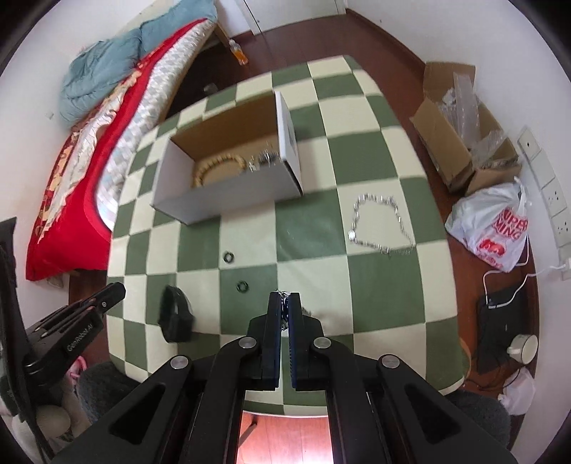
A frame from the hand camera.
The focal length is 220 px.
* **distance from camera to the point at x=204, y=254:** 280 millimeters.
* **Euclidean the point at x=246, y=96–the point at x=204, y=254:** 310 millimeters.
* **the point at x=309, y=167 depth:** 266 millimeters.
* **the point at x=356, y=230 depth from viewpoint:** 227 millimeters.
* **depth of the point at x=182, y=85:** 1413 millimeters.
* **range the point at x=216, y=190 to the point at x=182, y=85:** 1950 millimeters.
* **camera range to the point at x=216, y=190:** 229 millimeters.
